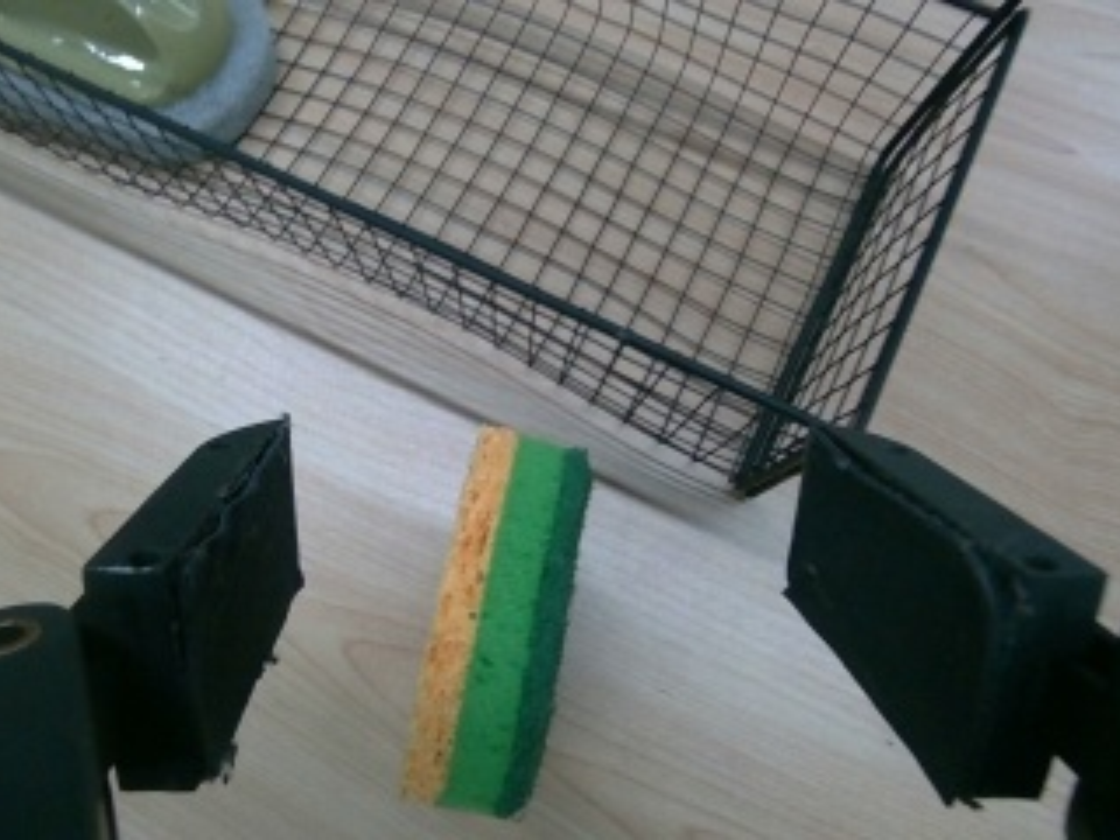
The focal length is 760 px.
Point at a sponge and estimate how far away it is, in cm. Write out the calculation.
Position in the image: (481, 719)
Opposite edges: (438, 610), (562, 635)
Span in the image = sqrt((562 - 438)^2 + (635 - 610)^2) = 126 px
Actual span: about 2.5 cm
Distance from the camera = focal length * actual span / span in the image = 760 * 2.5 / 126 = 15.1 cm
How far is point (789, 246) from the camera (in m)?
0.277
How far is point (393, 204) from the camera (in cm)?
28.6
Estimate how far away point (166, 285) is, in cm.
28.1
